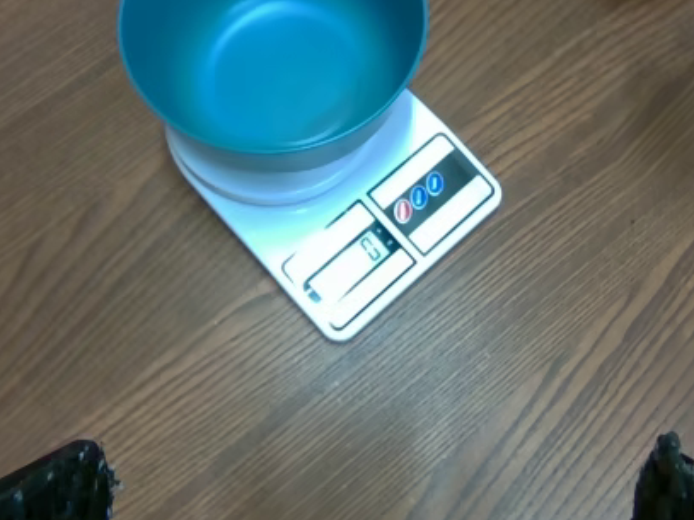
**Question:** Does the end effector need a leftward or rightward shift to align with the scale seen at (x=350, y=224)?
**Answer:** left

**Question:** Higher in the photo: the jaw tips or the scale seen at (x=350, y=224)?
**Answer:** the scale seen at (x=350, y=224)

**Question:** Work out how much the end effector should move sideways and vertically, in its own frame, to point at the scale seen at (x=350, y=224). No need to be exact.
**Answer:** left 2 centimetres and down 5 centimetres

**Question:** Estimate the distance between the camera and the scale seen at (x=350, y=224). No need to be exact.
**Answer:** approx. 36 centimetres

